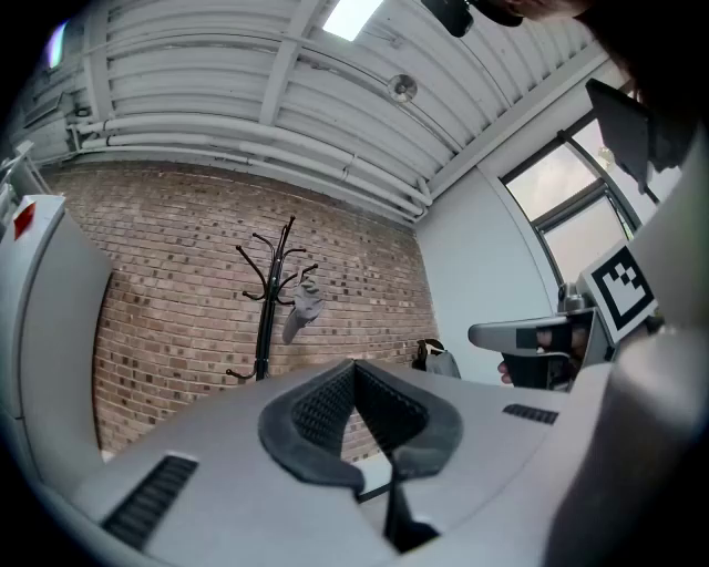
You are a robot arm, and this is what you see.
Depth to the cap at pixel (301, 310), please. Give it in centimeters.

Approximately 58.0 centimeters

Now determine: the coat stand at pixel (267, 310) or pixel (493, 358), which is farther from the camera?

Pixel (493, 358)

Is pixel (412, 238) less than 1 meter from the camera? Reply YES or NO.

NO

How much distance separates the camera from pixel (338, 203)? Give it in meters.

Approximately 1.586 meters

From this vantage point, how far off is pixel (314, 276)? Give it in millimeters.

Approximately 1155 millimeters

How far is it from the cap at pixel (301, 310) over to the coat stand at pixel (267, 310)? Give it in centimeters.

Approximately 18.4 centimeters

